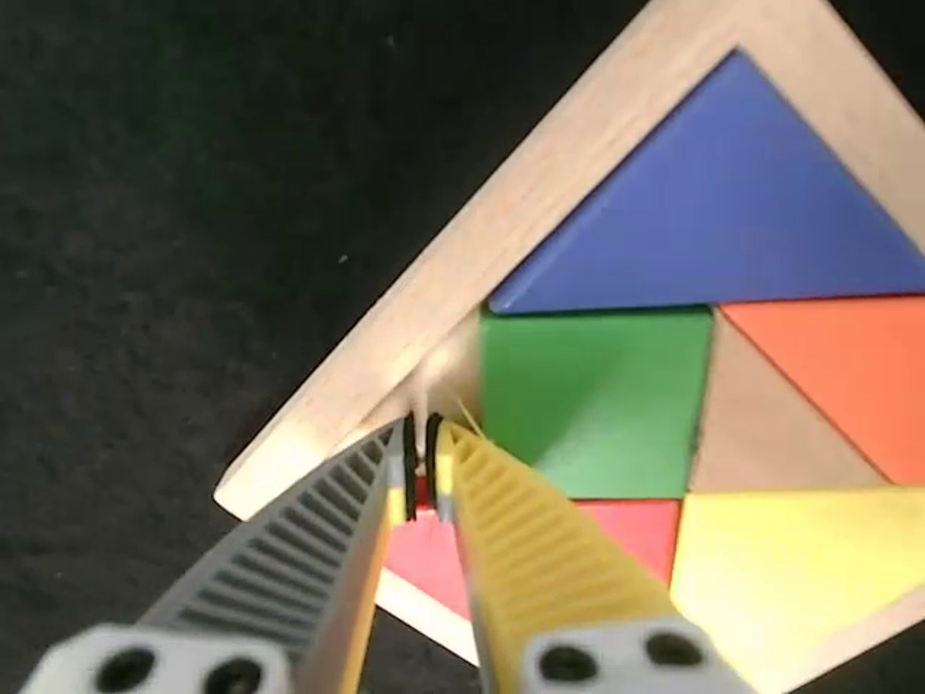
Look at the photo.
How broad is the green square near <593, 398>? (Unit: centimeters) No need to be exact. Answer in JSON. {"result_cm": 4}
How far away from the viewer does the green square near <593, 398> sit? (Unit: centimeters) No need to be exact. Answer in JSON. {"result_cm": 12}
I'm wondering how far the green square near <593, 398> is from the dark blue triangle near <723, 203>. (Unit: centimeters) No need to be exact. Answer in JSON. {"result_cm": 4}
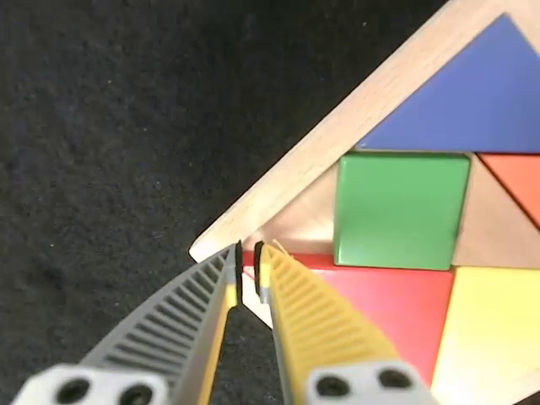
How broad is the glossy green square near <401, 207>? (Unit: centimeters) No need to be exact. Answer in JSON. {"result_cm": 4}
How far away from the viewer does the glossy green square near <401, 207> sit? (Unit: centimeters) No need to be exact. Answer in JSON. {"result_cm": 12}
